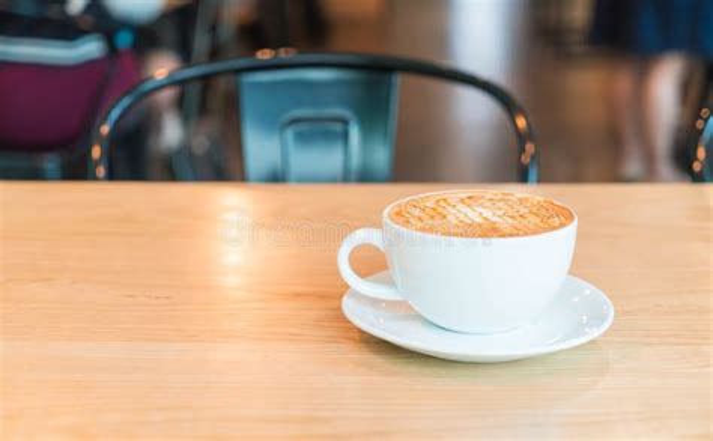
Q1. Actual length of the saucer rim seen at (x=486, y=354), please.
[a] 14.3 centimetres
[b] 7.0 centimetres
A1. [a] 14.3 centimetres

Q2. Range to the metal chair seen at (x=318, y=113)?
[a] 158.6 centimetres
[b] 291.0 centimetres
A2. [a] 158.6 centimetres

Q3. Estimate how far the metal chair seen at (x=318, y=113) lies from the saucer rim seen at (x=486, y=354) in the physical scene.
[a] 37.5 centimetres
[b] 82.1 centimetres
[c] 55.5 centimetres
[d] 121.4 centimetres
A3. [b] 82.1 centimetres

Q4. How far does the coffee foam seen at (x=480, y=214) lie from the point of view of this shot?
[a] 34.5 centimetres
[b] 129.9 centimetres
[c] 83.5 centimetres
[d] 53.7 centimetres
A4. [c] 83.5 centimetres

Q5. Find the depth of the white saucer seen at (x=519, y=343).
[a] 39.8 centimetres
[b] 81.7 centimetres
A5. [b] 81.7 centimetres

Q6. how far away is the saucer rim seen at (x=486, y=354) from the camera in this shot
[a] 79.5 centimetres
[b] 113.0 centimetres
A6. [a] 79.5 centimetres

